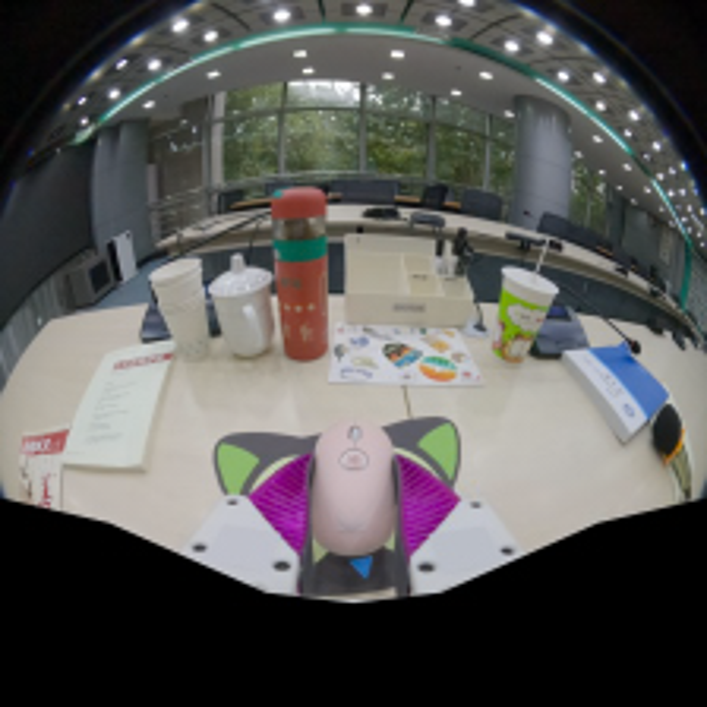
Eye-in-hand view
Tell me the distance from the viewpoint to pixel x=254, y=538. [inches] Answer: 2.8
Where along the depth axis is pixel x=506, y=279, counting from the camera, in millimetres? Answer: 327
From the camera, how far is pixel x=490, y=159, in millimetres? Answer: 3754
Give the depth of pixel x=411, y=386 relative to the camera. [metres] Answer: 0.339
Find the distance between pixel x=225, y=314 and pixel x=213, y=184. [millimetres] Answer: 5055
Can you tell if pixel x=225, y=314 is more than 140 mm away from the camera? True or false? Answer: True.
